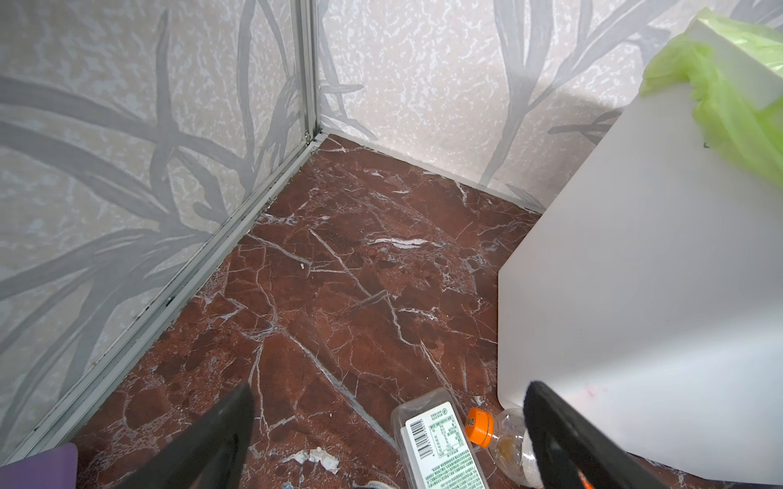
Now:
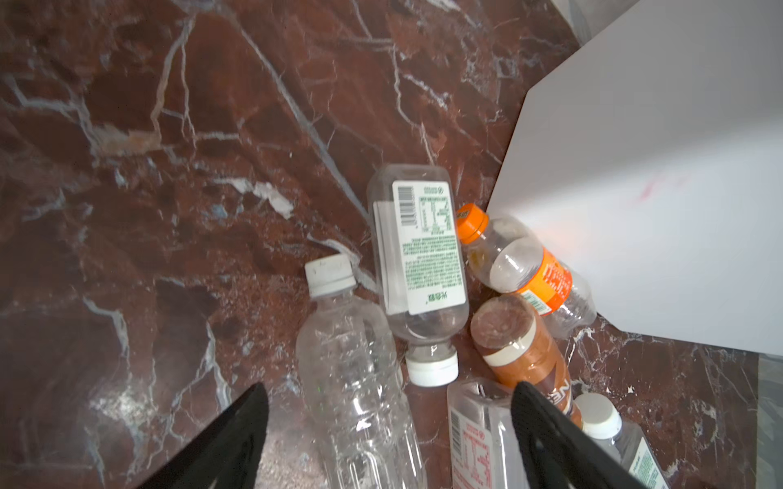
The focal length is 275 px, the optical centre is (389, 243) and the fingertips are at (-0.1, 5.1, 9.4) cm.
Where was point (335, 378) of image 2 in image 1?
out of view
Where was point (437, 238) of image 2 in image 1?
[453, 458]
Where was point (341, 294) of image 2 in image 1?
out of view
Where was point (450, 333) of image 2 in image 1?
out of view
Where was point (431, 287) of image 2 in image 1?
out of view
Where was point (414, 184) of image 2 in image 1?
[422, 416]
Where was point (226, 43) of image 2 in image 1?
[281, 350]
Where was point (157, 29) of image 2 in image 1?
[242, 362]
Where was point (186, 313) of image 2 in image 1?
out of view
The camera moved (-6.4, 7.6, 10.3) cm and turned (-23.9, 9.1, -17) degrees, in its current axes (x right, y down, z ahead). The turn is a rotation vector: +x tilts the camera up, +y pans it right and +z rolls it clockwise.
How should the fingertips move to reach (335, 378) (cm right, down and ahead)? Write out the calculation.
Same point in image 1: out of view, so can't triangulate
Depth by eye: about 15.5 cm
Right of the camera: about -3.1 cm
Down from the camera: about 7.1 cm
Offset = (right, down, depth) - fingertips = (-3.1, 7.1, 15.5) - (-0.1, 5.1, 9.4) = (-3.0, 2.0, 6.1) cm
Would the fingertips close on that exact spot? no
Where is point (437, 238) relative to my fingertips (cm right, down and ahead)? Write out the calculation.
Same point in image 1: (453, 458)
Lens distortion: small, but non-square pixels can throw off triangulation
Depth by eye: about 21.6 cm
Right of the camera = (x - centre x) * depth / focal length = (437 - 389) * 21.6 / 275 = 3.8 cm
Down from the camera = (y - centre y) * depth / focal length = (238 - 243) * 21.6 / 275 = -0.4 cm
Offset = (right, down, depth) - fingertips = (3.8, -0.4, 21.6) - (-0.1, 5.1, 9.4) = (3.9, -5.5, 12.2) cm
Would the fingertips close on that exact spot? no
